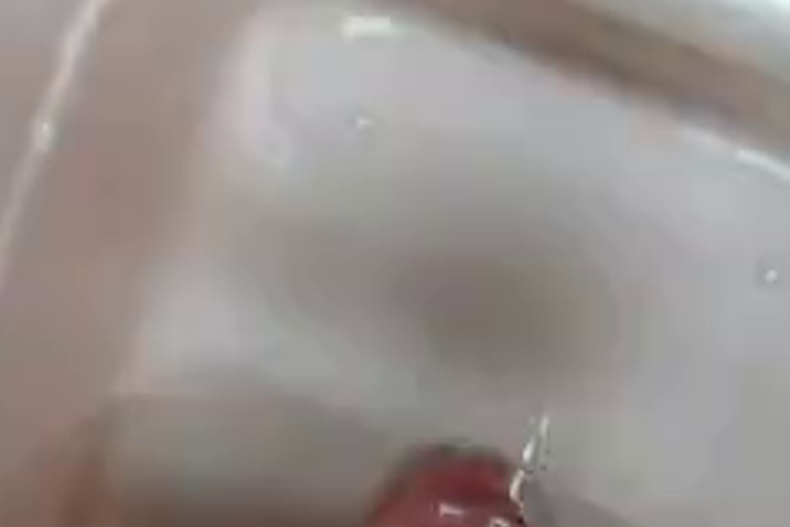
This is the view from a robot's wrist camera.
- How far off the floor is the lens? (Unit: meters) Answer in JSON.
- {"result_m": 0.347}
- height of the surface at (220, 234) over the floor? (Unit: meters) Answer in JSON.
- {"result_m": 0.000}
